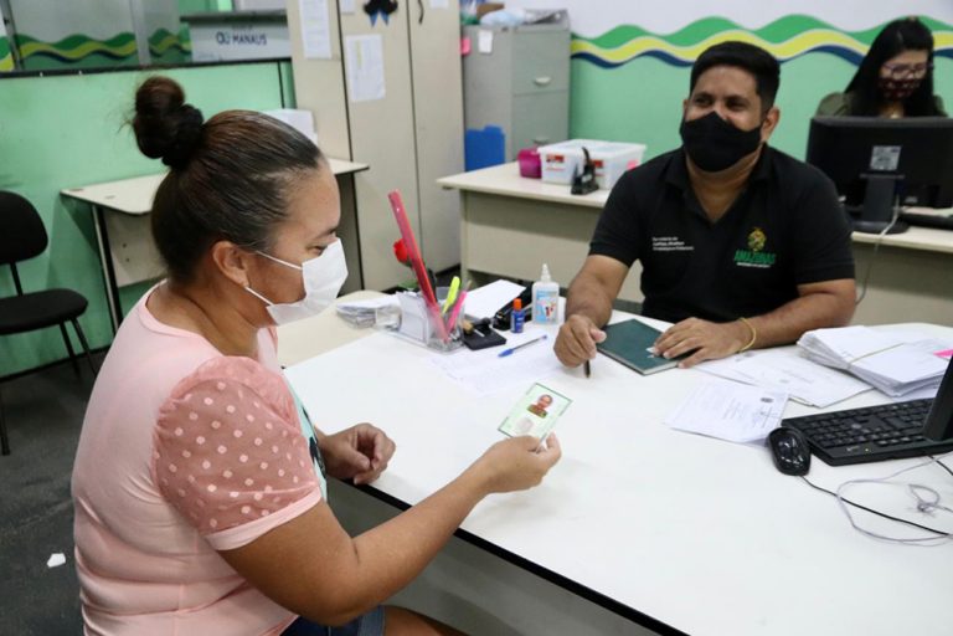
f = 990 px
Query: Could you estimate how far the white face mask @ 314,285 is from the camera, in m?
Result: 1.17
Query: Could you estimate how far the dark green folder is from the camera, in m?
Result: 1.60
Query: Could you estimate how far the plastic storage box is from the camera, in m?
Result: 2.71
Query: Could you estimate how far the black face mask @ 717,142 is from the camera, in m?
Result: 1.72
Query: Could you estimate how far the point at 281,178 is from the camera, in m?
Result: 1.10
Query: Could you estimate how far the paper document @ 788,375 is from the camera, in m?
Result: 1.50
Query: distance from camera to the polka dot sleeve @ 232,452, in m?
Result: 1.02
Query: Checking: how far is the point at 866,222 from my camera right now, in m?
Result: 2.19
